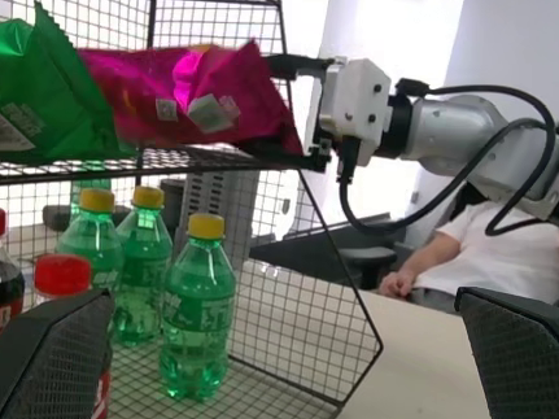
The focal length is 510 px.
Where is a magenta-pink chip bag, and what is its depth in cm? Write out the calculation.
Location: (196, 95)
Edge pixels: (188, 48), (192, 143)
Size in the image = sqrt((192 - 188)^2 + (143 - 48)^2) = 95 px
Actual size: about 4.9 cm
Distance from the camera = focal length * actual size / size in the image = 510 * 4.9 / 95 = 26.3 cm
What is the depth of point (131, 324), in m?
0.49
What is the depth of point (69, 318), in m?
0.08
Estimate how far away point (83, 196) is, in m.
0.42
